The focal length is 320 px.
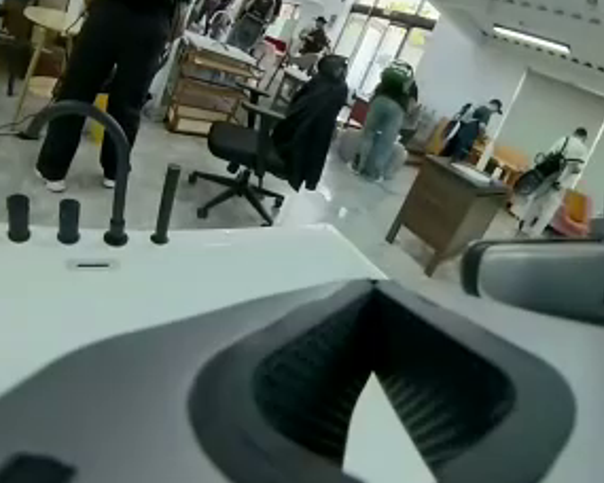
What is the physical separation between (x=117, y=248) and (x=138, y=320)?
0.487 feet

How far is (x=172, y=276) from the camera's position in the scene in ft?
2.390

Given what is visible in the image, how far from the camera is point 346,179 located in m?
3.106

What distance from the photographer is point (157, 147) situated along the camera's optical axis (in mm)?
2192

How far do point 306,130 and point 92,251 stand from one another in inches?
47.27

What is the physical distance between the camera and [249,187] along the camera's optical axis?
1930 mm

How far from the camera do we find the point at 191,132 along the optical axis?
254.5 centimetres

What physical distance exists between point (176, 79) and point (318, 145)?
158.7 cm

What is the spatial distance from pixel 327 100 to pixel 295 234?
0.891 meters

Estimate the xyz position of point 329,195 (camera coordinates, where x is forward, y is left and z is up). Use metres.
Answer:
(2.642, -0.220, 0.365)

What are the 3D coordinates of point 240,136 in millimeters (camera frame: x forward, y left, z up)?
(1726, 354, 559)

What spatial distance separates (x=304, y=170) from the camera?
1693mm

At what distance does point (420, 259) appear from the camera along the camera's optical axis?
222.7cm

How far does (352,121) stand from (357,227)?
236.8 cm

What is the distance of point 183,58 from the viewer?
2.327m

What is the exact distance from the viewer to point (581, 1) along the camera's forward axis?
5.734ft

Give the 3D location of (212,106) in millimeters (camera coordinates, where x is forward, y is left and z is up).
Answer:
(2617, 808, 1108)

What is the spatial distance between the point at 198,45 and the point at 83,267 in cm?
230.0
